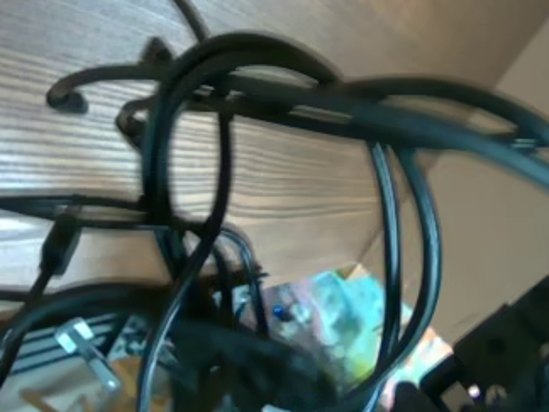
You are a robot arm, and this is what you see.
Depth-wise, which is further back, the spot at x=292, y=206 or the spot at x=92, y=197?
the spot at x=292, y=206
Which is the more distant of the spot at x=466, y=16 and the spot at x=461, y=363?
the spot at x=466, y=16
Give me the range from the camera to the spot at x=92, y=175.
404 mm
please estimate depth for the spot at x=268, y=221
660 mm
